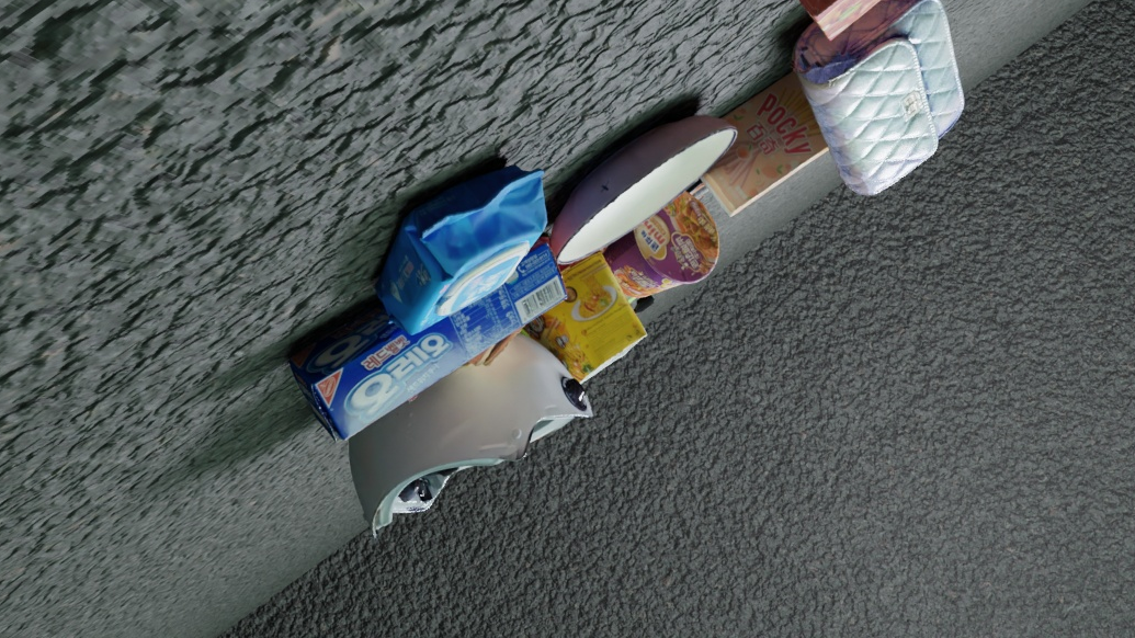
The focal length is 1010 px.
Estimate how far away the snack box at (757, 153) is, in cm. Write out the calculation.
Edge pixels: (705, 182), (811, 109)
True size ≈ 12.6 cm
Size in the image = √((811 − 705)² + (182 − 109)²) = 129 px
Depth = focal length × true size / size in the image = 1010 × 12.6 / 129 = 98.7 cm
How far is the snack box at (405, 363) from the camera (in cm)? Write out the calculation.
Edge pixels: (310, 402), (550, 251)
True size ≈ 21.4 cm
Size in the image = √((550 − 310)² + (402 − 251)²) = 284 px
Depth = focal length × true size / size in the image = 1010 × 21.4 / 284 = 76.1 cm
